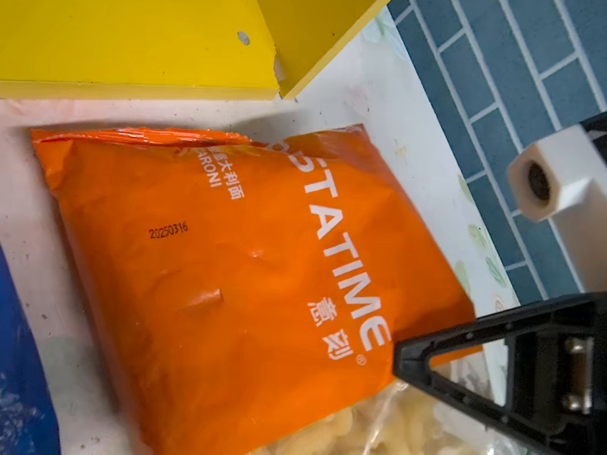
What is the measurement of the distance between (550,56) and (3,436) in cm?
57.5

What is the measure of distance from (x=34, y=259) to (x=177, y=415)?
9.2 centimetres

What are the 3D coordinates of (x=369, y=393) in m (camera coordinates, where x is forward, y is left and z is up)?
(0.166, -0.027, -0.067)

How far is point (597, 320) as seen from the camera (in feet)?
0.52

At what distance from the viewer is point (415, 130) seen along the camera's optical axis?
0.47 meters

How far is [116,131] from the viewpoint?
0.20 metres

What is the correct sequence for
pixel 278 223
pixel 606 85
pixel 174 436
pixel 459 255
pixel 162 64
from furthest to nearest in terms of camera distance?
1. pixel 606 85
2. pixel 459 255
3. pixel 162 64
4. pixel 278 223
5. pixel 174 436

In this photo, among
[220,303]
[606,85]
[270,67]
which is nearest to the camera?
[220,303]

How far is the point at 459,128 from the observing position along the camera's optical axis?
568 millimetres

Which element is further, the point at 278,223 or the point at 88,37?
the point at 88,37

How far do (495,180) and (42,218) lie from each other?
0.53 meters

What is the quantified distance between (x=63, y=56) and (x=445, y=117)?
1.588 feet

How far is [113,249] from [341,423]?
11.6 centimetres

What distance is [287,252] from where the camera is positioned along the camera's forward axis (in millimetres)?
181

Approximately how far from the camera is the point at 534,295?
561 mm

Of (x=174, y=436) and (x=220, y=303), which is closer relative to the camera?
(x=174, y=436)

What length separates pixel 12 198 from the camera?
168 mm

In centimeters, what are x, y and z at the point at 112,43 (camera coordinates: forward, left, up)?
(21.9, 10.2, 8.8)

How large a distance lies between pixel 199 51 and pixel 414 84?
0.31 meters

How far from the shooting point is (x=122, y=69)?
0.22m

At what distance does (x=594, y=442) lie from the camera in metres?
0.15

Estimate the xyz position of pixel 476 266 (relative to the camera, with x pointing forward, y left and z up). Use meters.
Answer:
(0.461, -0.187, -0.044)

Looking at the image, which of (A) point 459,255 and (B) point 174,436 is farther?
(A) point 459,255
